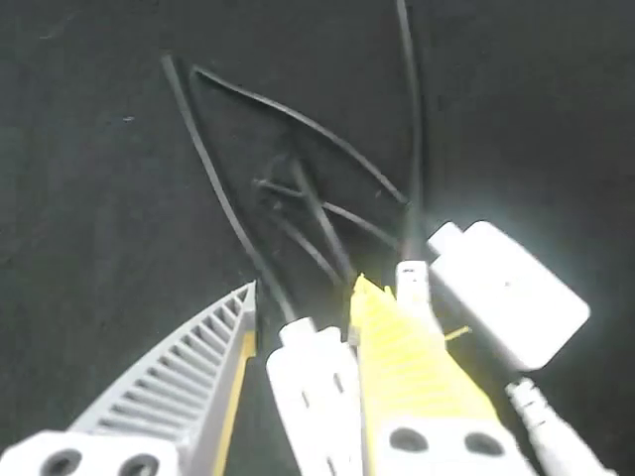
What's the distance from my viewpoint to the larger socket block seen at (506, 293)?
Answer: 15.5 centimetres
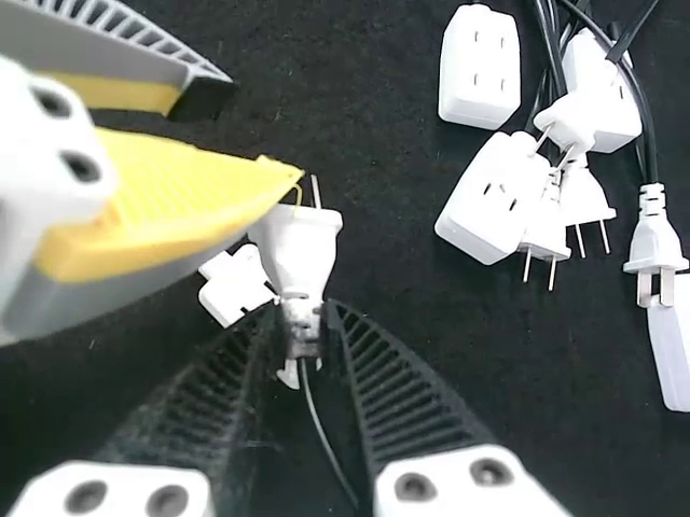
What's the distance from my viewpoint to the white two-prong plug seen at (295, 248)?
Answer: 13.6 centimetres
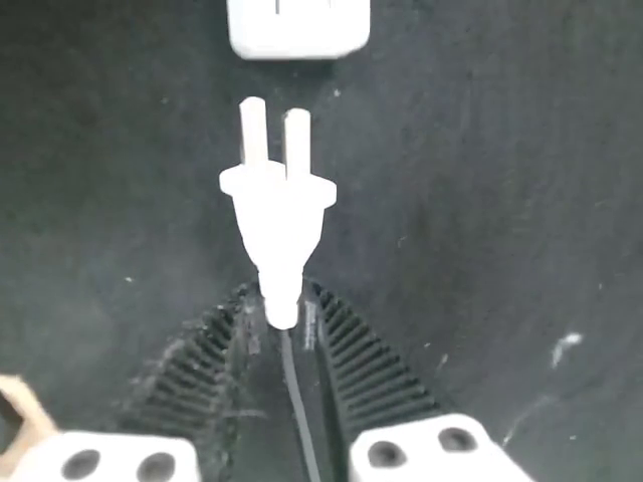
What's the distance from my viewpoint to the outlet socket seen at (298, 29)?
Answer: 10.0 centimetres
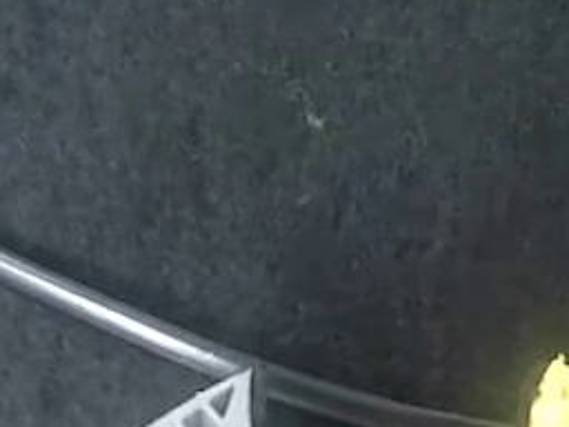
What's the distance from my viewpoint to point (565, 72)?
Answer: 14.6 centimetres
